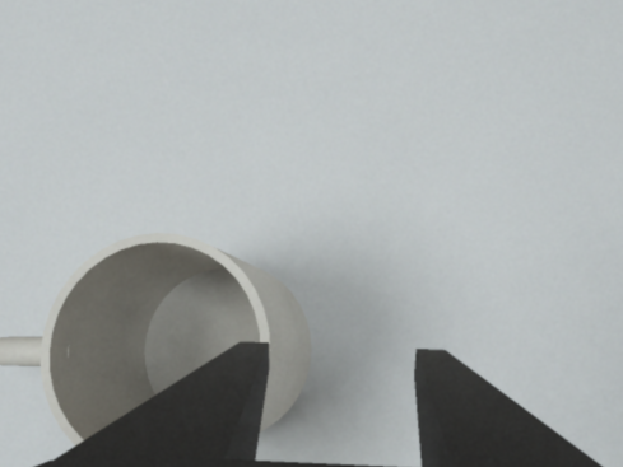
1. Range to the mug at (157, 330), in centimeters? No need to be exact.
29 cm.
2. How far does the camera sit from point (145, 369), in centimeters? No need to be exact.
29 cm.
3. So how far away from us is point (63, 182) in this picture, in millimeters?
316 mm.
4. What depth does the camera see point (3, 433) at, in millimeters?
301 mm.
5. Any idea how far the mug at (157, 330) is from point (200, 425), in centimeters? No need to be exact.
21 cm.
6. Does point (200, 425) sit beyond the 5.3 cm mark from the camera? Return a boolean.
True
